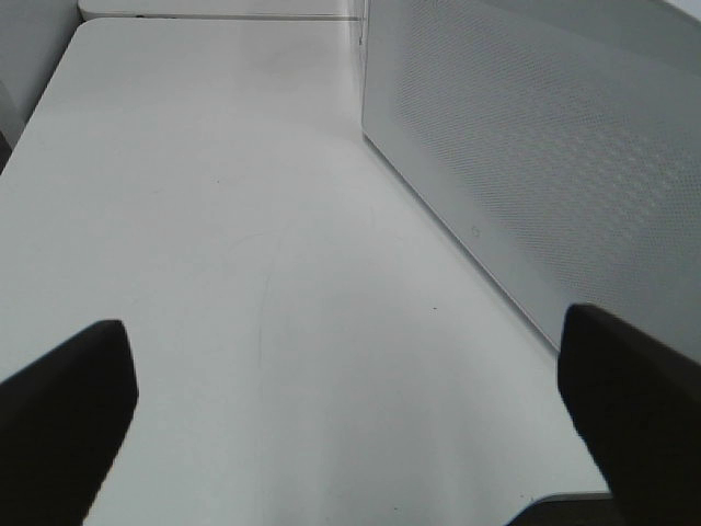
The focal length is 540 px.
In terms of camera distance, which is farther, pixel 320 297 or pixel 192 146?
pixel 192 146

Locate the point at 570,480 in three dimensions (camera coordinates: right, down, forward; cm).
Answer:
(13.7, 15.0, 33.9)

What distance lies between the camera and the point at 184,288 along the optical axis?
42.3 centimetres

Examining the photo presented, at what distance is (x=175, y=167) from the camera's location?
0.512 metres

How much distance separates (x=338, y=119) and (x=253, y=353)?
0.909ft

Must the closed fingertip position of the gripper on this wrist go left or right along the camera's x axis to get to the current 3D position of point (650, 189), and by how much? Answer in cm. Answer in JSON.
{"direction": "right", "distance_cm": 15.4}

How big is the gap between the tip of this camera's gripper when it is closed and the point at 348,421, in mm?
253

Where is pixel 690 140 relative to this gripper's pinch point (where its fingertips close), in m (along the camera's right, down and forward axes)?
(0.158, -0.077, 0.132)

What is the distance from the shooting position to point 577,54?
0.292m

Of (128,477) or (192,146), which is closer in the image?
(128,477)

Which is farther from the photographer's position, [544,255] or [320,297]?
[320,297]

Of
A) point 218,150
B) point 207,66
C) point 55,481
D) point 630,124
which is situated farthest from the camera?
point 207,66

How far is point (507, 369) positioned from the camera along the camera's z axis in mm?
386

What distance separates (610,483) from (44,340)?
1.287ft

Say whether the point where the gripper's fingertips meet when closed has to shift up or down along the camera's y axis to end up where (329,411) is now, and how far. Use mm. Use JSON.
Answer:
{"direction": "down", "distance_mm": 83}

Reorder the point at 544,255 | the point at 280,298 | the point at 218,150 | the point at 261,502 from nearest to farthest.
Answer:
the point at 261,502 → the point at 544,255 → the point at 280,298 → the point at 218,150

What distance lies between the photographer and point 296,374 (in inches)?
14.91

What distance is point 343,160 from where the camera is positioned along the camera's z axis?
524 millimetres

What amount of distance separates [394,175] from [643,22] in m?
0.277

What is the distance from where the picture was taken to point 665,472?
0.088m

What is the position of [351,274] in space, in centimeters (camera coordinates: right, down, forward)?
(0.2, 2.9, 43.6)

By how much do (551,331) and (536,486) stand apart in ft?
0.343

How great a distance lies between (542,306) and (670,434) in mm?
312

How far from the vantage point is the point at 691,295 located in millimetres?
278

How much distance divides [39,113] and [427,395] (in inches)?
18.71

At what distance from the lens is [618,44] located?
27.0 centimetres

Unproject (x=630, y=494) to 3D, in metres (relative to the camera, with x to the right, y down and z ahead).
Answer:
(0.051, 0.046, 0.099)
